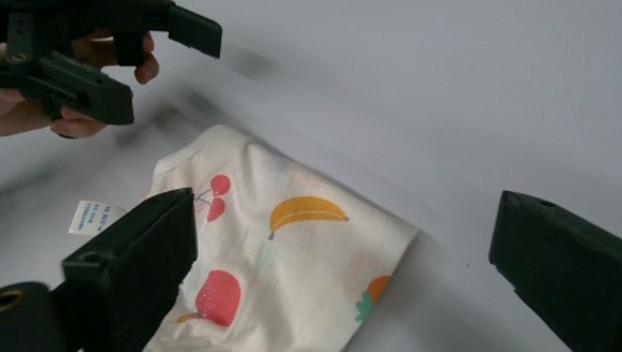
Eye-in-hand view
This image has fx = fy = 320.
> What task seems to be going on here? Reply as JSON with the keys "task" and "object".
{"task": "handling or folding fabric with grippers", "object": "white fabric item with a fruit print"}
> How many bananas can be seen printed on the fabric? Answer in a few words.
Just one banana
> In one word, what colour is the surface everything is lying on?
Grey
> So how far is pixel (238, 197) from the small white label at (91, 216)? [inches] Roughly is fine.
roughly 4 in
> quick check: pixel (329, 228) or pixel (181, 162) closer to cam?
pixel (329, 228)
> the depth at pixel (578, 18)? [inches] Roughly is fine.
roughly 8 in
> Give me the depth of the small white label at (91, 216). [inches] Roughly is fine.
roughly 7 in
